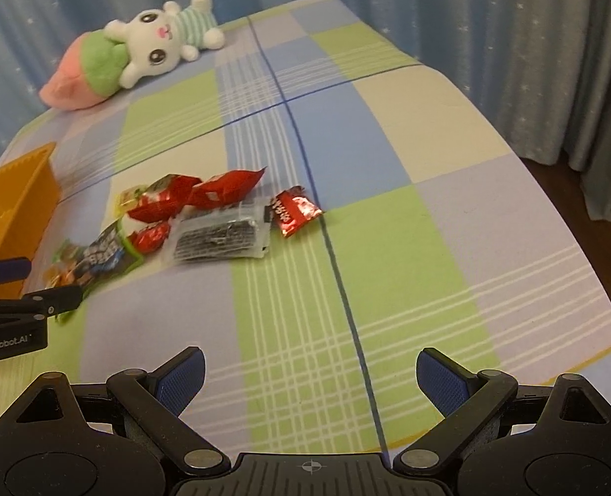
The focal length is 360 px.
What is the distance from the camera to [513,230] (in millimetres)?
228

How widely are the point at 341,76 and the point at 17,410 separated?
1.380ft

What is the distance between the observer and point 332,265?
250 millimetres

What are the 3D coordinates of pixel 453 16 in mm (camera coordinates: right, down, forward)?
(348, -559, 708)

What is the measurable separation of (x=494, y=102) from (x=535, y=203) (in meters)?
1.02

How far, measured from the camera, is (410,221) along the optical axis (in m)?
0.26

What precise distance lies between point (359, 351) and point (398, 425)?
0.164ft

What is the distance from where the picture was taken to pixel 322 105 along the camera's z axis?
1.197 feet

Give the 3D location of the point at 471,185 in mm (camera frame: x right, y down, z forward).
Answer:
(126, -49, 260)

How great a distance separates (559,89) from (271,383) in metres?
1.25

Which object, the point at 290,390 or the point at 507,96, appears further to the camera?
the point at 507,96

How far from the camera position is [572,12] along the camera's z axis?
68.2 centimetres

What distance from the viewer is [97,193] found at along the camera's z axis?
383 millimetres

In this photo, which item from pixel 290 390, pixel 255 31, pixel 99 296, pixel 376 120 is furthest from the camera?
pixel 255 31

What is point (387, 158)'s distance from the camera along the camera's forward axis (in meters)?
0.30

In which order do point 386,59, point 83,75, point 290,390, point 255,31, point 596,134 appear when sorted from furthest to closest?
1. point 596,134
2. point 255,31
3. point 83,75
4. point 386,59
5. point 290,390

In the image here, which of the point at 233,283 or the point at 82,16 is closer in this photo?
the point at 233,283

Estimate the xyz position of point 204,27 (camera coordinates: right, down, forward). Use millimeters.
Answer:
(-168, -369, 522)

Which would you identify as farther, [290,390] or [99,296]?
[99,296]

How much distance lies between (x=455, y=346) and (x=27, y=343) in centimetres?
24.2

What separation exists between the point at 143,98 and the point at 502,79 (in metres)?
1.04

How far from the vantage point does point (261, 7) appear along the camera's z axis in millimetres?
679

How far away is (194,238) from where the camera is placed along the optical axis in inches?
10.56
